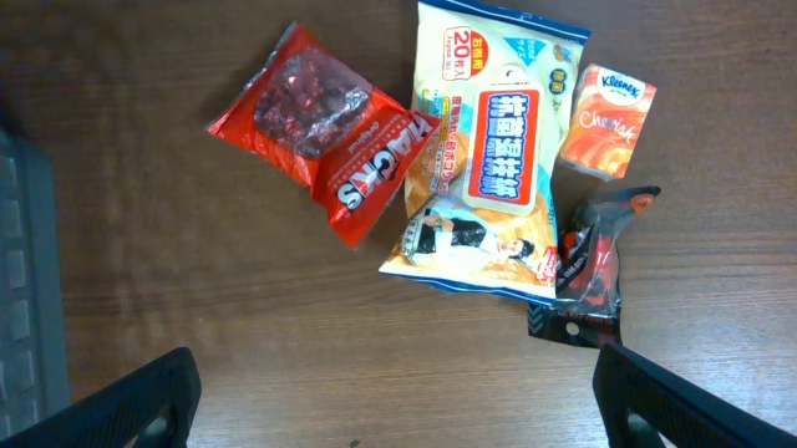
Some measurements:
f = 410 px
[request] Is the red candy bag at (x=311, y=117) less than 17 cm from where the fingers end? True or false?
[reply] False.
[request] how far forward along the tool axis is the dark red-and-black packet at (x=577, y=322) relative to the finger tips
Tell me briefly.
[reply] Looks like 18.2 cm.
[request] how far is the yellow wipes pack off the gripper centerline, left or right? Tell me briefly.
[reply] About 7.4 cm to the right, I think.
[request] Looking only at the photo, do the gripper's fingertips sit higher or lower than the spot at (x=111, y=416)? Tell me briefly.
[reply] In the photo, the gripper's fingertips appear higher than the spot at (x=111, y=416).
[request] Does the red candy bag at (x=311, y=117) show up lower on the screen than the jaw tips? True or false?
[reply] False.
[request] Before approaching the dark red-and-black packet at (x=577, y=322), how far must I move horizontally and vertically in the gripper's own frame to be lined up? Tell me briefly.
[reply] Go 14.2 cm to the right and 13.8 cm down.
